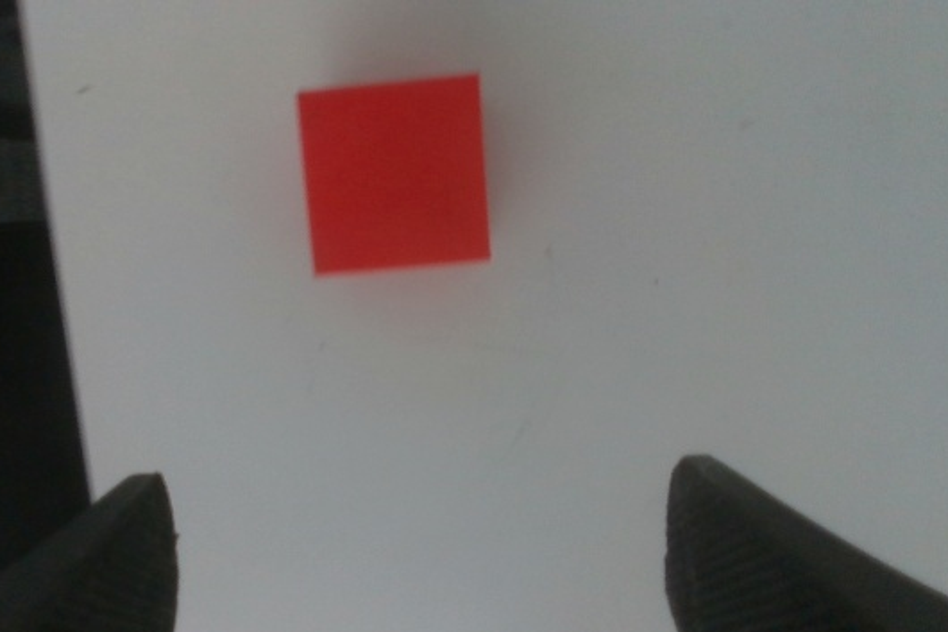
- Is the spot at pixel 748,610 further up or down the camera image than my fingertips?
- down
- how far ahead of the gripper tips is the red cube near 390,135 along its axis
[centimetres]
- approximately 11.6 cm
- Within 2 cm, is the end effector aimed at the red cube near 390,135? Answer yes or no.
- no
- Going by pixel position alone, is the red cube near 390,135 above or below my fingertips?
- above
